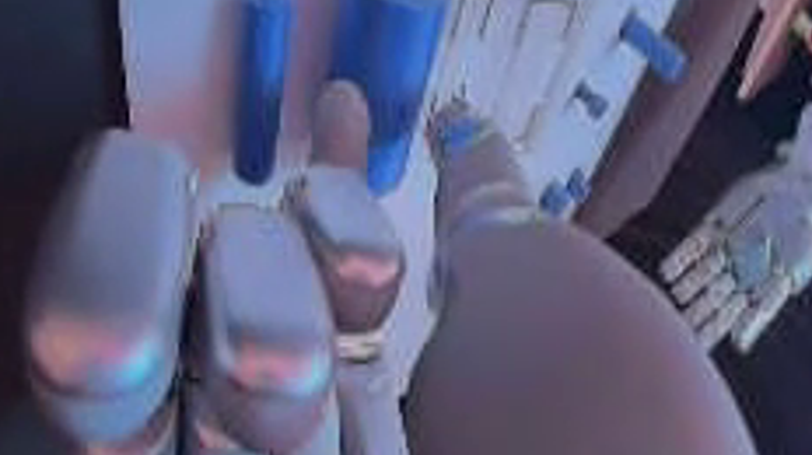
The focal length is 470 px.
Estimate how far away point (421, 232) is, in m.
0.259
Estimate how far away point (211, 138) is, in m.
0.145
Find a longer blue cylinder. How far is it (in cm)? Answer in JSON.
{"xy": [390, 19], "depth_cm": 12.9}
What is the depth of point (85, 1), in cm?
9.7
